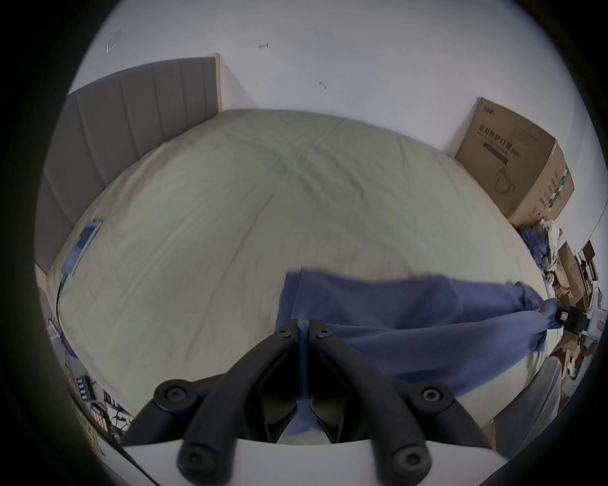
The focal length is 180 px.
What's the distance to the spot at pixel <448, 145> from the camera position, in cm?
79.1 centimeters.
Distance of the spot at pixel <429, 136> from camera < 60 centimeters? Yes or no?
No.
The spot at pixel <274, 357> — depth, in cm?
6.9 centimeters.
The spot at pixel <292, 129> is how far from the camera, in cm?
54.9 centimeters.
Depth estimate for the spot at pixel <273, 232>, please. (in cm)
24.5 centimeters.
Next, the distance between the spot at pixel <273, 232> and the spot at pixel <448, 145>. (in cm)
126.6 centimeters.
